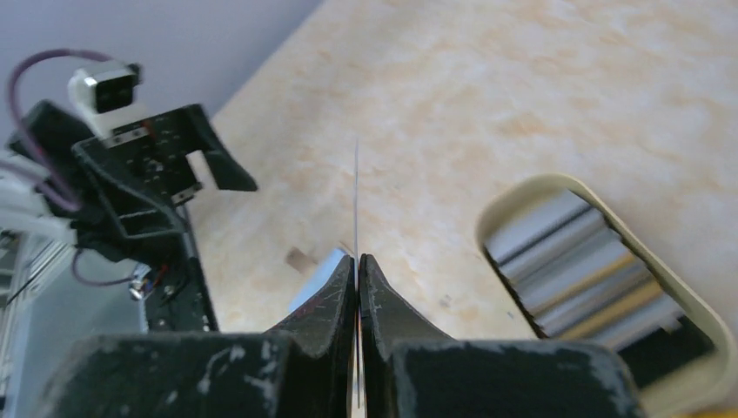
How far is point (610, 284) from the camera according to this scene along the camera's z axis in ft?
0.894

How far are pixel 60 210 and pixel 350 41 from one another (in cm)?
49.9

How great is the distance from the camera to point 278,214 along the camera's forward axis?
55.2 centimetres

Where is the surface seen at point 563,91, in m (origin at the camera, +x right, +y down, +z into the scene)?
(0.208, -0.129, 0.399)

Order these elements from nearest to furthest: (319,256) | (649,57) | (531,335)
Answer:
(531,335) < (649,57) < (319,256)

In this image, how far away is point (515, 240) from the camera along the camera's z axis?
1.047 feet

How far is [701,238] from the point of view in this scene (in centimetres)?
28.4

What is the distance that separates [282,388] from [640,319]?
307mm

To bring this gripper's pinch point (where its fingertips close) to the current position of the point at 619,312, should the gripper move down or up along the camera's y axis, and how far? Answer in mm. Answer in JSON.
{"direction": "down", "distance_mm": 51}

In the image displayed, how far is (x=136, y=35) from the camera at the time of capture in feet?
2.291

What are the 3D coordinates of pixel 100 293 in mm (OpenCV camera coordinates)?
(-518, 158, 717)

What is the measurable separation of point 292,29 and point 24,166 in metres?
0.573

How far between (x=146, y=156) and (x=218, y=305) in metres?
0.237

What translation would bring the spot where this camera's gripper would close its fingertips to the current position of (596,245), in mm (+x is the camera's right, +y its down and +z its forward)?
(177, 5, 135)

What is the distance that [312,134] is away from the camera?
59.3 centimetres

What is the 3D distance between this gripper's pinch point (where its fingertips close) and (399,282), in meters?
0.260

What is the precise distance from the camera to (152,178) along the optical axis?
394 mm

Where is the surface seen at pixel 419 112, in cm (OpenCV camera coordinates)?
(6.6, -13.0, 49.5)

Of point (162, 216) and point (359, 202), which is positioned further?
point (359, 202)

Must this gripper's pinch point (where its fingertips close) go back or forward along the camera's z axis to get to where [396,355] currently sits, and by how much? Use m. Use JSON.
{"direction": "back", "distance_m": 0.111}

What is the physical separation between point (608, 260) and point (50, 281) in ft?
3.591

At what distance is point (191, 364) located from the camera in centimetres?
3.2

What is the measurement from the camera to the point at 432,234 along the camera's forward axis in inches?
15.98

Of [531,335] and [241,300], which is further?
[241,300]

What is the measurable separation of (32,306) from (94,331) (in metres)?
0.337

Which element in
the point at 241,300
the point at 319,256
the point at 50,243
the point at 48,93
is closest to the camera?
the point at 319,256

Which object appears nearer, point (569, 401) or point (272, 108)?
point (569, 401)
